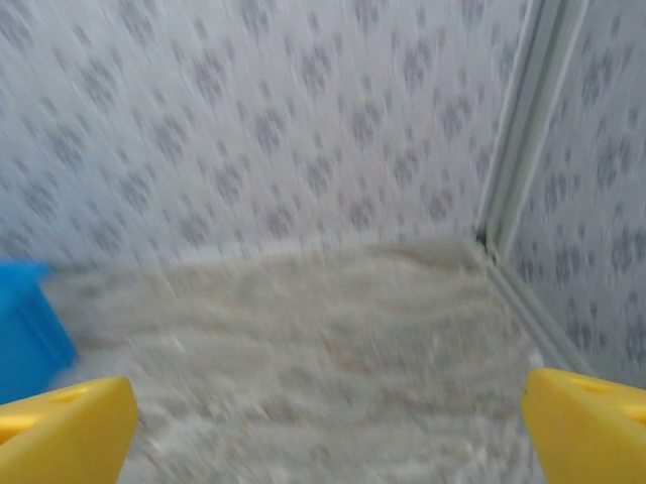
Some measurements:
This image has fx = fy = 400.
Operator: How far sideways must you move the gripper to be aligned with the blue bin at (36, 348)?
Robot: left: 274 mm
Operator: Is the blue bin at (36, 348) still farther away than 91 mm along the line the tool tip is pointing? Write 1 for yes and 0 for no.
Robot: 1
